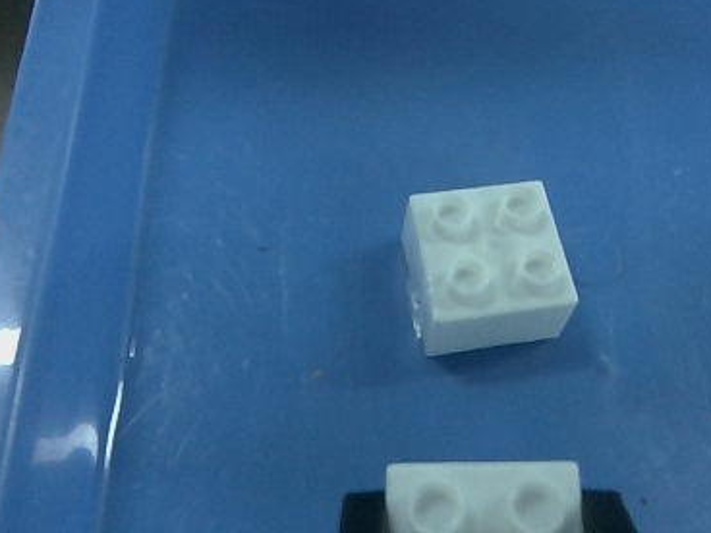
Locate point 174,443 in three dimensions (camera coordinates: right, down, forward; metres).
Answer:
(-0.038, 0.037, 0.195)

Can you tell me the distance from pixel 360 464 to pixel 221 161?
8.4cm

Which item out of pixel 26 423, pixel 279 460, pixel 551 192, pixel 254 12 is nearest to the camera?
pixel 26 423

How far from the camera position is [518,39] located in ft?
0.825

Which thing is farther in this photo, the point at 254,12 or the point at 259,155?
the point at 254,12

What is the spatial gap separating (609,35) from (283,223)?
112 mm

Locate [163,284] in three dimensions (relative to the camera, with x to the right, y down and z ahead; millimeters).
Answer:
(-44, 4, 211)

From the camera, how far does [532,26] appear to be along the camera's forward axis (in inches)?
10.00

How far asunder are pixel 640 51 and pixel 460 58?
0.053 m

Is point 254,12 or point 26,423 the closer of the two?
point 26,423

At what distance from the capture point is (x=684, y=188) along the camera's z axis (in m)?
0.231

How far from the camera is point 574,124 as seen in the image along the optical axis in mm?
239

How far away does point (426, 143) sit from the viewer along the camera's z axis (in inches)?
9.20

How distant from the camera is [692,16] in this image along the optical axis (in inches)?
10.21

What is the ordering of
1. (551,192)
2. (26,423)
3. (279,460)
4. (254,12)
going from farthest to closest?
(254,12), (551,192), (279,460), (26,423)

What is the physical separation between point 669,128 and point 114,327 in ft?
0.498

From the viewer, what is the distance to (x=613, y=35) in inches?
10.00

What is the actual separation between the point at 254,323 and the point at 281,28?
0.090 m

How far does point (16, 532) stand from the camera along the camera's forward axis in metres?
0.162

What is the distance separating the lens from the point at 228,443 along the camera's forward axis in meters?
0.195

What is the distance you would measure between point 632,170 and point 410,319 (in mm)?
74

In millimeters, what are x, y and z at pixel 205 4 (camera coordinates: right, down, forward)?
(-42, -73, 252)
